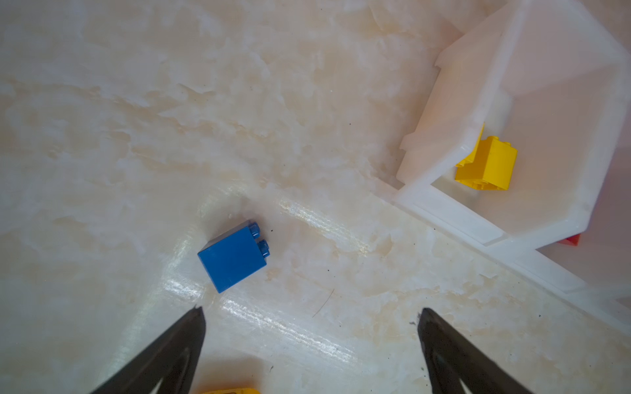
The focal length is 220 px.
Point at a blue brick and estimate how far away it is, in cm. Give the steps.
Pixel: (233, 256)
Edge pixels: (224, 233), (247, 276)
Apparent size = sqrt((247 - 224)^2 + (276 - 233)^2) = 49 px
True size ≈ 3.4 cm
Depth = focal length * true size / apparent size = 220 * 3.4 / 49 = 15.3 cm
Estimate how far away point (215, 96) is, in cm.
18.4
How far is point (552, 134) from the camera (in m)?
0.199
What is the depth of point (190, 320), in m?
0.084
